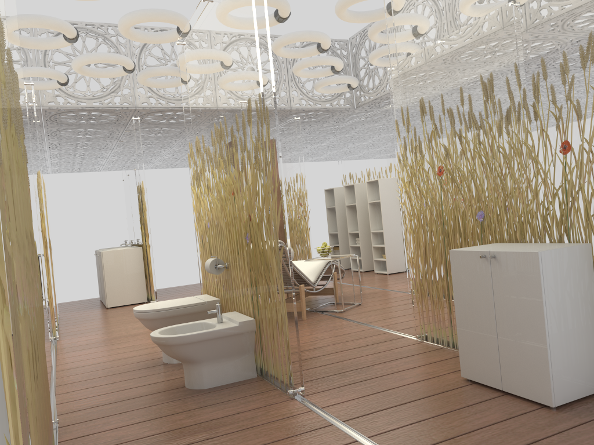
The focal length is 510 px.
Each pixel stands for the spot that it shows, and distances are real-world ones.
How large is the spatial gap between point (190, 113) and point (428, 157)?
6.45 ft

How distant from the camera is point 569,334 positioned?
94.0 inches

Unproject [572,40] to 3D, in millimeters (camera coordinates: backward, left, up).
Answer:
(-2477, -1326, 876)

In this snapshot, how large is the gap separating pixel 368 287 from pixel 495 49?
4.24 m

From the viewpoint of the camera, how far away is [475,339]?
8.97 ft

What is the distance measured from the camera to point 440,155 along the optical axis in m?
3.39

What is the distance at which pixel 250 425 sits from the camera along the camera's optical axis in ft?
8.22

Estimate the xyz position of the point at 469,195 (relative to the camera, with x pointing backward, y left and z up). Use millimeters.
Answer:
(-3184, -1068, 167)

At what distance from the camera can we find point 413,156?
12.0ft

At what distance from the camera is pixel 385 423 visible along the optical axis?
238 cm

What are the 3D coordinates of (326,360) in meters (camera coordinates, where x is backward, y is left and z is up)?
(-3.50, -0.20, -0.94)

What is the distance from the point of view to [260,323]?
124 inches

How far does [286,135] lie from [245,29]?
564 cm

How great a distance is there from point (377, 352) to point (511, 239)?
4.09ft

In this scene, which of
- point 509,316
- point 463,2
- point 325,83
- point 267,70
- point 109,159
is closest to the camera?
point 509,316

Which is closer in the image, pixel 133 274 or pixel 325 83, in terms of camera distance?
pixel 133 274

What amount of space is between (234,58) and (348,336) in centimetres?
231

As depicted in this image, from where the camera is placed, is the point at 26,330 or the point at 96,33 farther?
the point at 96,33

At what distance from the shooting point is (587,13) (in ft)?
7.86

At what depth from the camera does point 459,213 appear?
3.28 m

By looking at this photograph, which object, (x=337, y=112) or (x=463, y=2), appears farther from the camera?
(x=337, y=112)

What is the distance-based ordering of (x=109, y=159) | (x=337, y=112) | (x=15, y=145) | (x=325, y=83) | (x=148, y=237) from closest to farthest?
1. (x=15, y=145)
2. (x=148, y=237)
3. (x=325, y=83)
4. (x=337, y=112)
5. (x=109, y=159)

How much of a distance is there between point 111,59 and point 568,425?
5.71 meters
